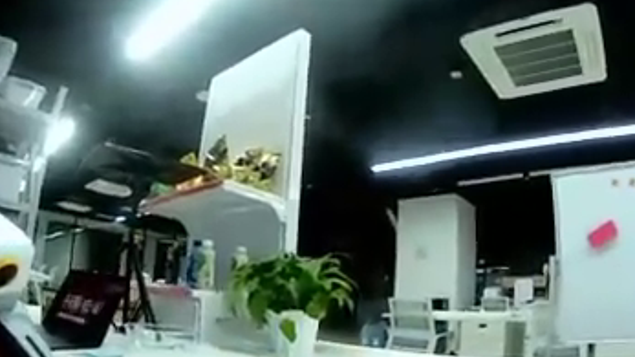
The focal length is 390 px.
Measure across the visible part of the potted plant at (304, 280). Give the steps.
Real size ≈ 29.7 cm
Endpoints: (258, 325), (330, 256)
Size in the image = √((330 - 258)² + (325 - 256)²) = 100 px
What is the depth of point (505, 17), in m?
1.940
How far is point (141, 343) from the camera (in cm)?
97.0
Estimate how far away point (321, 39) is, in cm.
270.9
